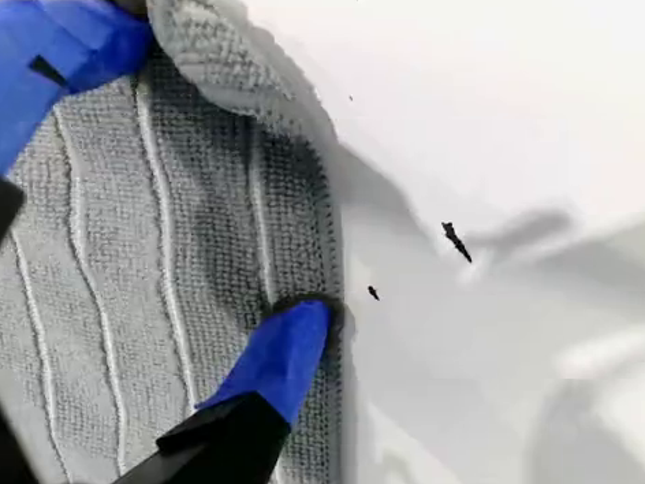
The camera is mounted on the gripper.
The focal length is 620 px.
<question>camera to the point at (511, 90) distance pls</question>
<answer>0.103 m</answer>
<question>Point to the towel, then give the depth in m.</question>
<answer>(107, 276), 0.175 m</answer>
